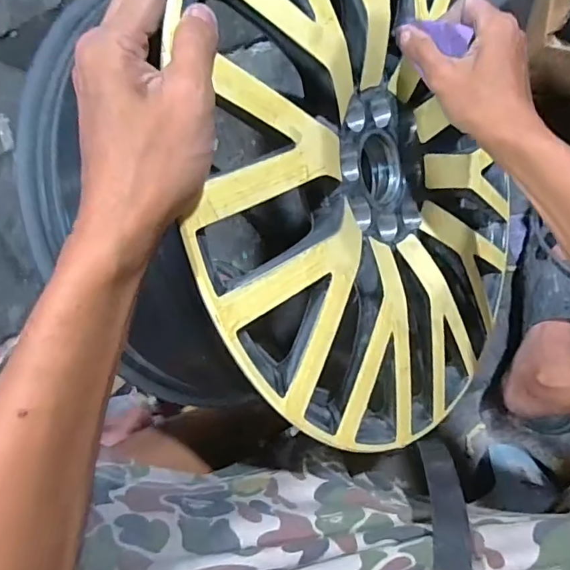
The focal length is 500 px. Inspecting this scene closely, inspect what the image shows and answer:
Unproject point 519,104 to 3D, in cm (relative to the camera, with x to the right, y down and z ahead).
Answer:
(17.4, -13.3, 36.1)

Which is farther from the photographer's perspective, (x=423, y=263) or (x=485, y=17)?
(x=423, y=263)

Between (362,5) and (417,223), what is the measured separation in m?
0.195

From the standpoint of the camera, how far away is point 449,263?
49.3 cm

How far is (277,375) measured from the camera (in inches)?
12.54

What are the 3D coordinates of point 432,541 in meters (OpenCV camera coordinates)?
(0.095, 0.162, 0.322)

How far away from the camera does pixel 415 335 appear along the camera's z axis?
0.449 metres

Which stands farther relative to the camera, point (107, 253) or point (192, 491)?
point (192, 491)

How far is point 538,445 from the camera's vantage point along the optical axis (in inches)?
27.64

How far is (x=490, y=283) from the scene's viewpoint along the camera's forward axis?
56.5 centimetres

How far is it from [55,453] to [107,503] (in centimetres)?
11.9

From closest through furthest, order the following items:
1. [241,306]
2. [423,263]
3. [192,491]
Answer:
[241,306] → [192,491] → [423,263]

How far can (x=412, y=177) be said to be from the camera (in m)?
0.476

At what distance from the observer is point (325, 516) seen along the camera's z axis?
0.354 m

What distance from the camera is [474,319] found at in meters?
0.521

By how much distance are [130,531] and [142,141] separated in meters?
0.227

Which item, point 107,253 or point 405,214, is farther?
point 405,214

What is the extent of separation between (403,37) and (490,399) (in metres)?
0.507

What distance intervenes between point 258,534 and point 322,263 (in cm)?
18.0

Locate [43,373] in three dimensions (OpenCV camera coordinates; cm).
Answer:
(-10.2, 3.7, 21.7)

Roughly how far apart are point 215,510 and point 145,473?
2.30 inches

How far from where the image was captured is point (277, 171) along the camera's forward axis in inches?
11.91

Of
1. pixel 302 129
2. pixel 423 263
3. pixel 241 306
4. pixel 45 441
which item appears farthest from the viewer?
pixel 423 263
